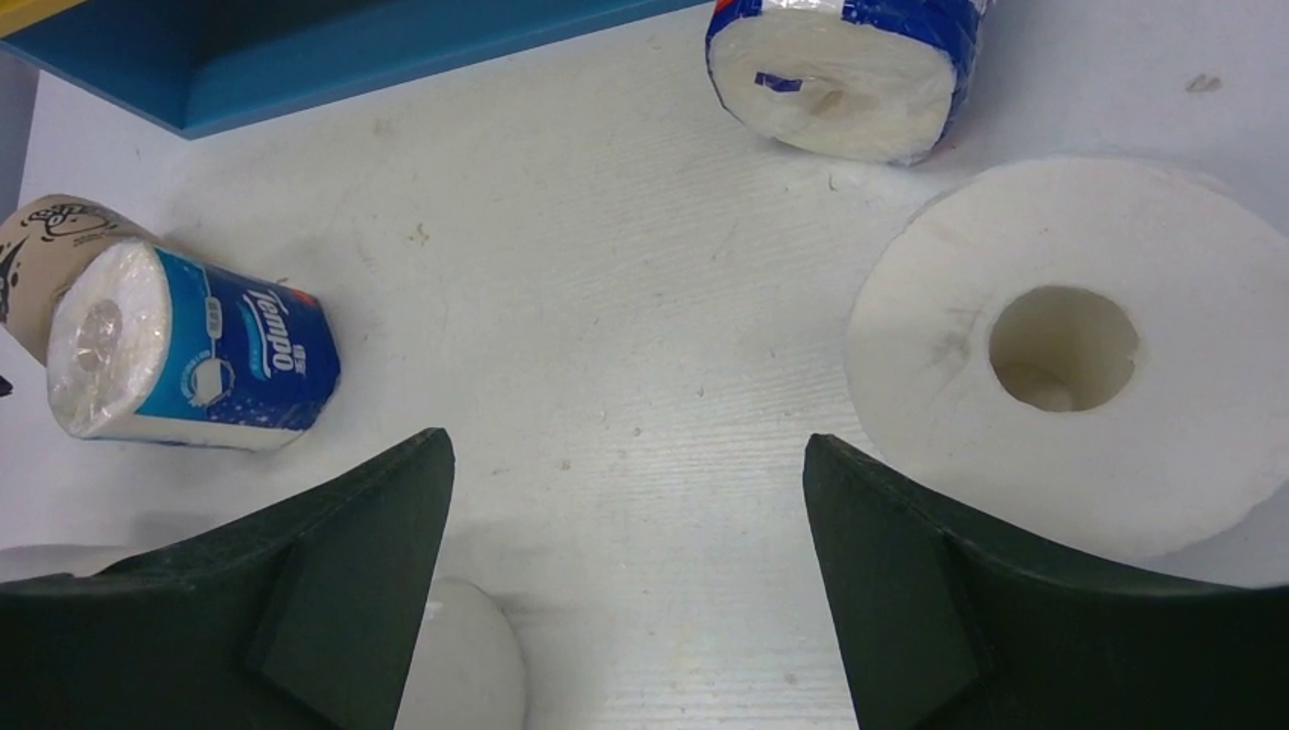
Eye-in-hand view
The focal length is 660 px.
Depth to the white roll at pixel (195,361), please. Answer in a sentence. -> In camera coordinates, the white roll at pixel (195,361) has a depth of 34cm.
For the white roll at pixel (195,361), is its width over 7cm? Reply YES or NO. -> YES.
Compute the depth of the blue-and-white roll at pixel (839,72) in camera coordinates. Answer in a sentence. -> From the viewpoint of this photo, the blue-and-white roll at pixel (839,72) is 25cm away.
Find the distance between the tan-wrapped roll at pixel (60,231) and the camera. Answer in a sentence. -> The tan-wrapped roll at pixel (60,231) is at a depth of 43cm.
